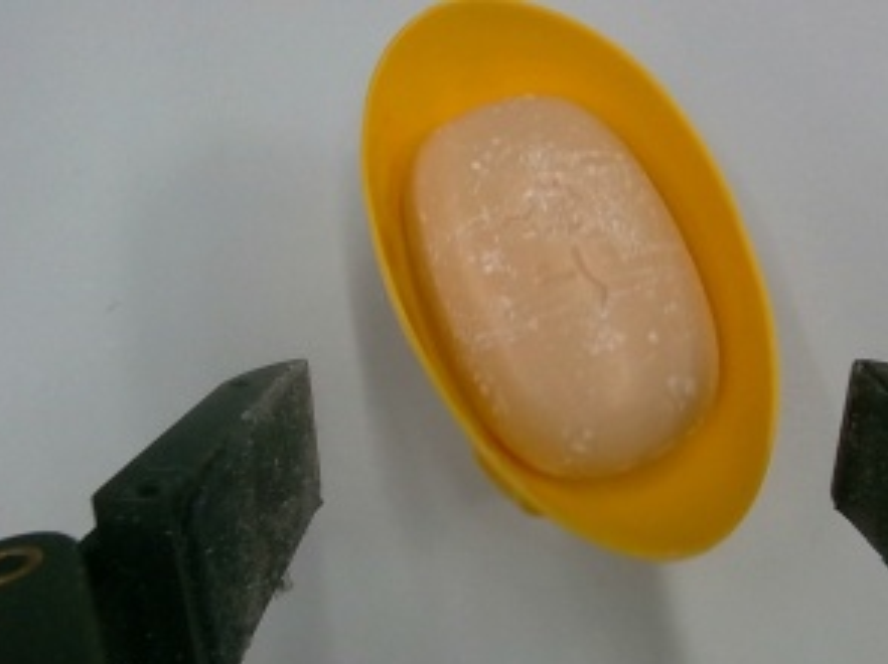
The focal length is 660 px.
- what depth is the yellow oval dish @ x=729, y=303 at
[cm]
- 14.5 cm
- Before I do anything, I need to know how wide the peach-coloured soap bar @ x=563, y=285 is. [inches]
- 2.2 in
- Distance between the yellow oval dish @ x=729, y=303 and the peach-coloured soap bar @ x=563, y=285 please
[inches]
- 1.6 in
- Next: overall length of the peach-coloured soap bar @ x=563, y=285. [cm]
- 8.6 cm
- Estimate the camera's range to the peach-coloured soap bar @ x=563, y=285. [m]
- 0.132 m
